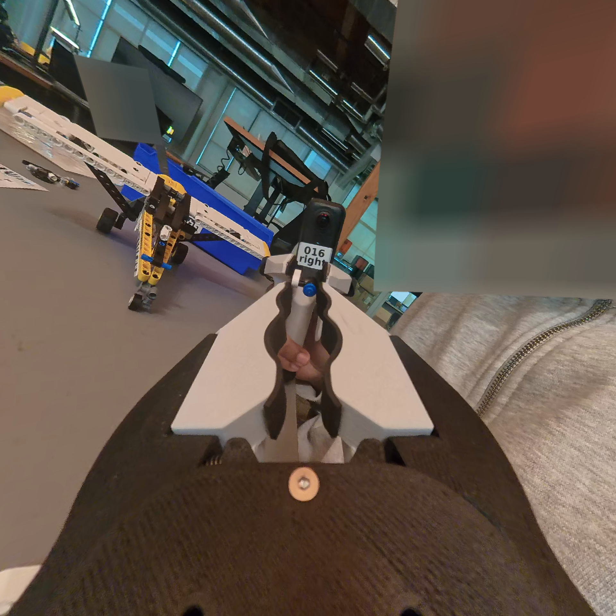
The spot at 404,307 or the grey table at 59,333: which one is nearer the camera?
For the spot at 404,307 versus the grey table at 59,333, closer to the camera is the grey table at 59,333.
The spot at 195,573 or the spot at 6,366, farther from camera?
Of the pair the spot at 195,573 and the spot at 6,366, the one farther out is the spot at 6,366.
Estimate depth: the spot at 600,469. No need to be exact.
The spot at 600,469 sits 110 mm from the camera.
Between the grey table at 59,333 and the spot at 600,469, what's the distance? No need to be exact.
A straight line from the grey table at 59,333 to the spot at 600,469 would be 297 mm long.
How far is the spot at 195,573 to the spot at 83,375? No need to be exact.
Measured in 3D, the distance from the spot at 195,573 to the spot at 83,375 is 163 mm.
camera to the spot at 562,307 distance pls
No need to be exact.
Measured from the camera, the spot at 562,307 is 184 mm away.
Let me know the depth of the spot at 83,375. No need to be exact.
As far as I can tell, the spot at 83,375 is 154 mm from the camera.
